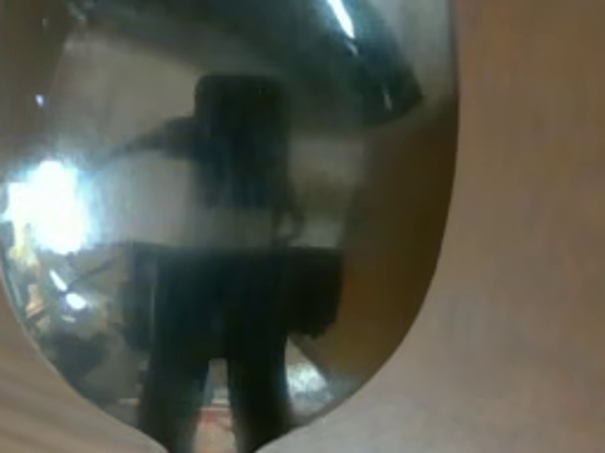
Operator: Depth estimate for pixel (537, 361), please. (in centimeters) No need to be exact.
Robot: 26 cm
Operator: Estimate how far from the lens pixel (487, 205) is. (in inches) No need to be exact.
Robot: 10 in
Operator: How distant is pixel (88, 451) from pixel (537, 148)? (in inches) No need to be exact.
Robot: 7 in
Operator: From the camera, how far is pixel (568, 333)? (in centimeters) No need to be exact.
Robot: 26 cm
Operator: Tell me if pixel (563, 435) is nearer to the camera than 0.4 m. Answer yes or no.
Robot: yes
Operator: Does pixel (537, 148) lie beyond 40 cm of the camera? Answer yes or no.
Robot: no
